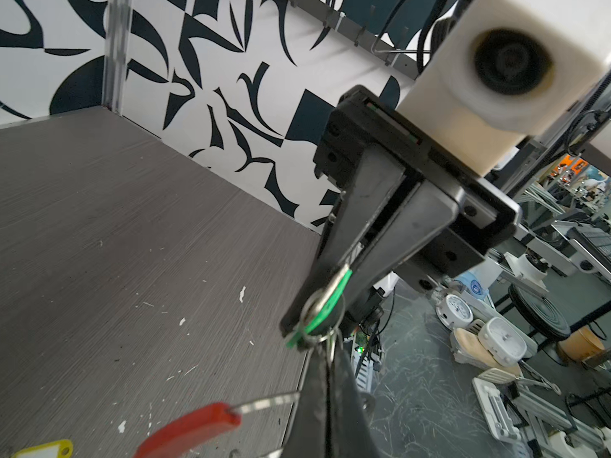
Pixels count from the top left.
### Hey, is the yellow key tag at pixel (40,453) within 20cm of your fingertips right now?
No

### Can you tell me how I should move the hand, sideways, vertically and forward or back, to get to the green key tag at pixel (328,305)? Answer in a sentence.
Relative to the gripper's fingertips, the green key tag at pixel (328,305) is positioned 0.2cm right, 1.8cm up and 1.0cm forward.

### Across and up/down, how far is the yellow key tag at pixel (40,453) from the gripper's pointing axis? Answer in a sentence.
To line the gripper up with the yellow key tag at pixel (40,453) in its own frame, it should move 28.9cm left and 24.8cm down.

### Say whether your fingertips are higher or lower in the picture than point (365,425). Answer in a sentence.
In the picture, the fingertips appear higher than point (365,425).

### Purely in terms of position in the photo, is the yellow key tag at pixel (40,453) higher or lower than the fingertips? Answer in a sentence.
In the photo, the yellow key tag at pixel (40,453) appears lower than the fingertips.

